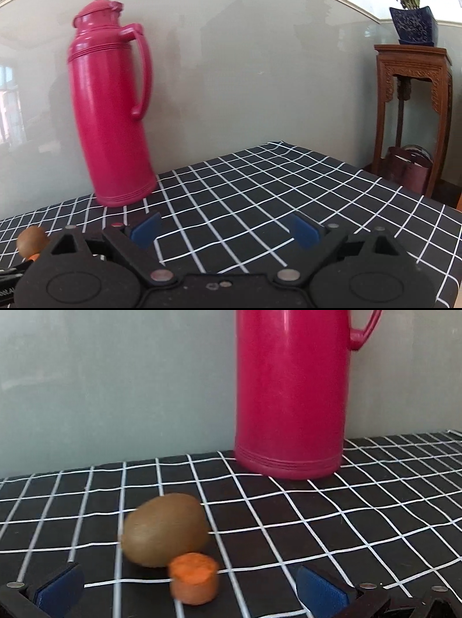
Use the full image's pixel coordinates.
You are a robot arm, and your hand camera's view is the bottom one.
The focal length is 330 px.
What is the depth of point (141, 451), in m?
0.431
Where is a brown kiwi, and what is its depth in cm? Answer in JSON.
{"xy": [164, 528], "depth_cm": 20.9}
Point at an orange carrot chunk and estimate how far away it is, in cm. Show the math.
Position in the image: (195, 578)
Endpoints: (170, 580), (218, 578)
Size in the image = √((218 - 170)² + (580 - 578)²) = 48 px
True size ≈ 2.9 cm
Distance from the camera = focal length × true size / size in the image = 330 × 2.9 / 48 = 19.9 cm
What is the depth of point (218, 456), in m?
0.403
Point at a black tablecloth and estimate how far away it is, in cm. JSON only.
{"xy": [367, 534], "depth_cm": 24.8}
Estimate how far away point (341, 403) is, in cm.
32.5
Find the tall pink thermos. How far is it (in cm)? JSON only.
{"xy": [292, 332], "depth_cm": 28.5}
